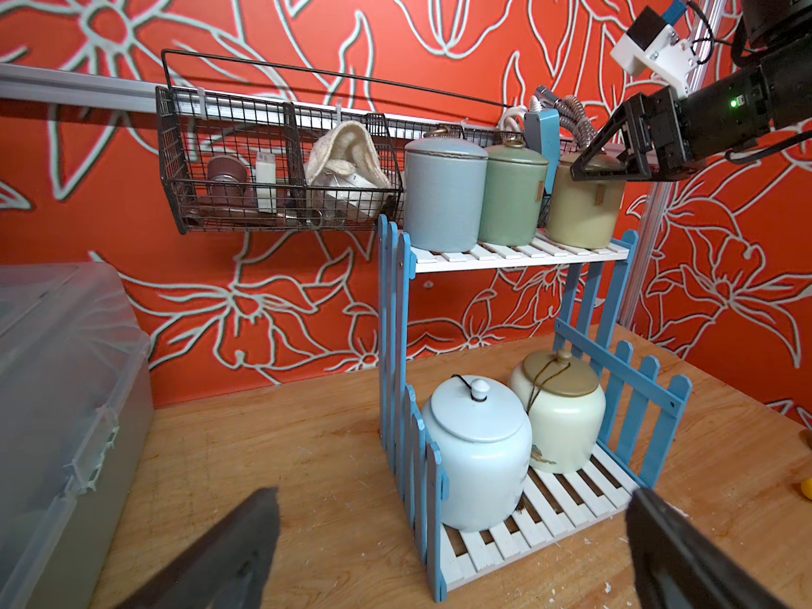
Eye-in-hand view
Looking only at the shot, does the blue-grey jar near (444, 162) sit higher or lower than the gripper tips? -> Higher
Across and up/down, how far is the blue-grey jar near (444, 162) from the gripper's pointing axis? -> 3 millimetres left; 53 millimetres up
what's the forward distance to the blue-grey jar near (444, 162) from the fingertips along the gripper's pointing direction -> Around 255 millimetres
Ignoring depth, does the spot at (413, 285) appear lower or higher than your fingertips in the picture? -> Higher
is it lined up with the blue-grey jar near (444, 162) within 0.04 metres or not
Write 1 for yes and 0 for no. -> 0
